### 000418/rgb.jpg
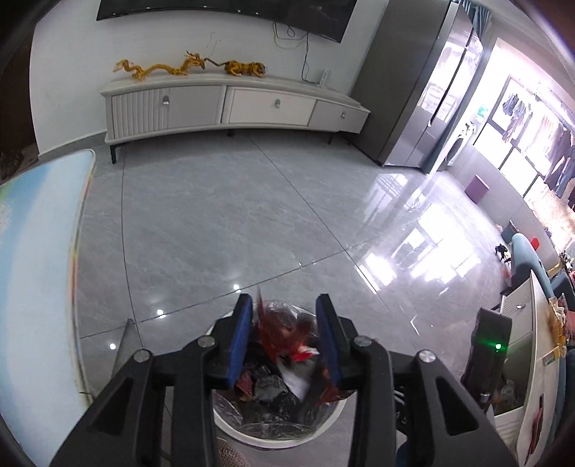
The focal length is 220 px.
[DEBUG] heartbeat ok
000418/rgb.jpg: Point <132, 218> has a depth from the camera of 68.5 centimetres.
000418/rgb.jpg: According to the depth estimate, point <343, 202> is 111.6 centimetres from the camera.
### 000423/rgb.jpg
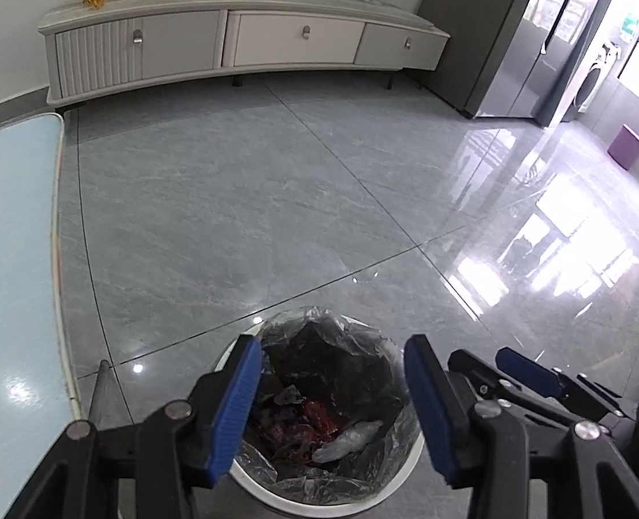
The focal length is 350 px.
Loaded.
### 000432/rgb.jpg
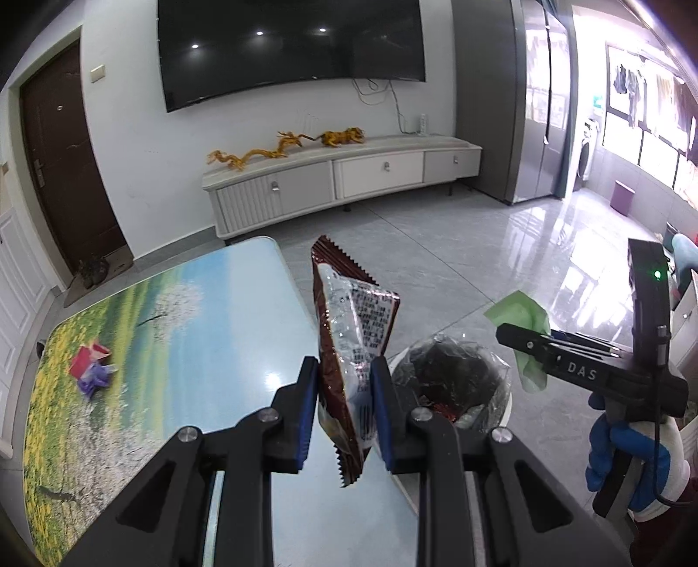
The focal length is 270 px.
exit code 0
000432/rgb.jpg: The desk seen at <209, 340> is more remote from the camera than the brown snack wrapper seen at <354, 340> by 18.1 centimetres.
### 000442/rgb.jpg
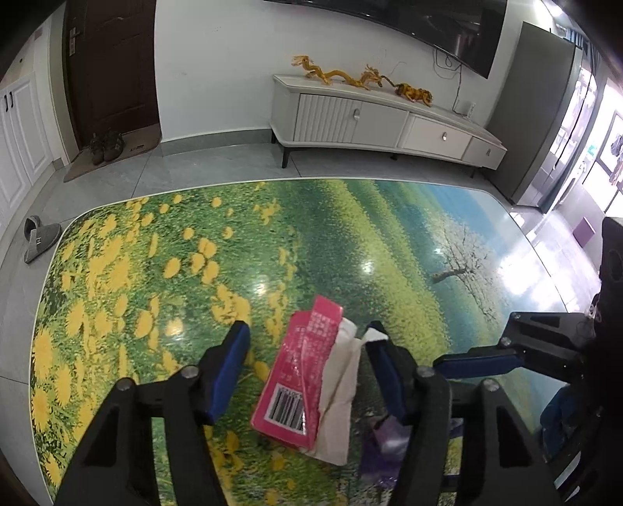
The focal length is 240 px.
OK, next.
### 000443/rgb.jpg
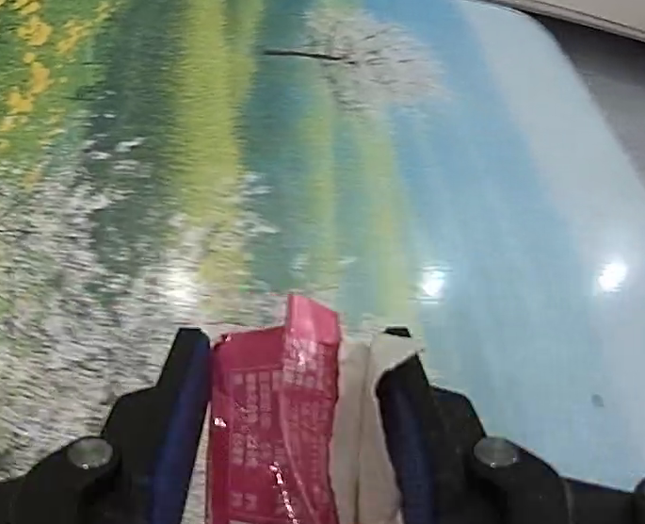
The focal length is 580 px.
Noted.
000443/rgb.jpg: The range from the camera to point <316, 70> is 33.6 centimetres.
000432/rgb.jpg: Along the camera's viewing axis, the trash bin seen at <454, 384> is 49.9 centimetres out.
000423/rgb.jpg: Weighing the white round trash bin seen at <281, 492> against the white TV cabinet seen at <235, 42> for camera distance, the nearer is the white round trash bin.
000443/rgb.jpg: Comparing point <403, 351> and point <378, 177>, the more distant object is point <378, 177>.
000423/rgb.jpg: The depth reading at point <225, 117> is 114.3 centimetres.
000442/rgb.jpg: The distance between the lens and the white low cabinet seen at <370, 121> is 95.3 centimetres.
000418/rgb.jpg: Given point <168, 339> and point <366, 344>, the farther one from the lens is point <168, 339>.
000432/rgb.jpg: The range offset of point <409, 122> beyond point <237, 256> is 112.5 centimetres.
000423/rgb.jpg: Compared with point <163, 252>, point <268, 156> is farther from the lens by 30.2 centimetres.
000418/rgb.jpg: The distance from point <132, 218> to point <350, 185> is 115.2 centimetres.
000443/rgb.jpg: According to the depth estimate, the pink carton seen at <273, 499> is 9.6 centimetres from the camera.
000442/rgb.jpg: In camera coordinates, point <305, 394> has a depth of 8.5 centimetres.
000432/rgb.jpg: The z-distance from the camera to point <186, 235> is 135.3 centimetres.
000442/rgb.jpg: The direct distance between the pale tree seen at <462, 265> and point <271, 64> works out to 119.5 centimetres.
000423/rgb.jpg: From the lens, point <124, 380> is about 55.1 centimetres away.
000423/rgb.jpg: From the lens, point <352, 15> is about 117.6 centimetres away.
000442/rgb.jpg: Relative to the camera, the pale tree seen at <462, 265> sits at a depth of 18.4 centimetres.
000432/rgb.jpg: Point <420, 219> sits 146.3 centimetres from the camera.
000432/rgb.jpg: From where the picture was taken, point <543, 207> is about 167.7 centimetres away.
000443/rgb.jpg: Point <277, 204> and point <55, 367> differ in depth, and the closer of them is point <55, 367>.
